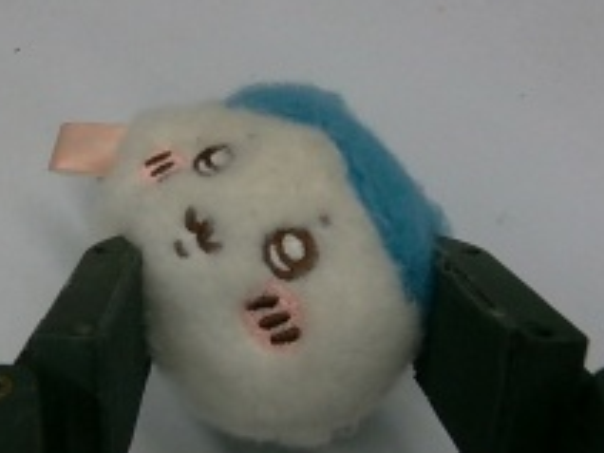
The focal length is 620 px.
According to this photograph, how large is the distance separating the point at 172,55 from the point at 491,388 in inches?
5.13

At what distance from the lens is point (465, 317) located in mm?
75

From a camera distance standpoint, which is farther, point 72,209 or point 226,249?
point 72,209

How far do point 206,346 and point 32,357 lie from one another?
0.066 ft

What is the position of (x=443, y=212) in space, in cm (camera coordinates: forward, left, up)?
(14.2, -3.1, 0.3)

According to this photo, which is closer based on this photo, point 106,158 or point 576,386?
point 576,386

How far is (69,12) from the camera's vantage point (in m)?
0.178

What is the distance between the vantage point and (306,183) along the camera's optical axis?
0.252 feet

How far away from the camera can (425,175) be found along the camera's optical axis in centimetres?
14.7

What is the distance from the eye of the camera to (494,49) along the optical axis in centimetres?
16.8

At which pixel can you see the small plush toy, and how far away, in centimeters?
[280, 286], 7.2 centimeters

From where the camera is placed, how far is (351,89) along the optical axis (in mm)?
161

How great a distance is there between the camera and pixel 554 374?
6.8 centimetres

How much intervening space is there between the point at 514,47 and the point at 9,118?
133mm

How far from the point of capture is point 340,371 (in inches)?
2.85

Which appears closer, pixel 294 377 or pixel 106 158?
pixel 294 377

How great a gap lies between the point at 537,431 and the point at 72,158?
7.8 centimetres

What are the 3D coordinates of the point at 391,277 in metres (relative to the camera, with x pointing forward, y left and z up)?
(0.075, -0.010, -0.006)
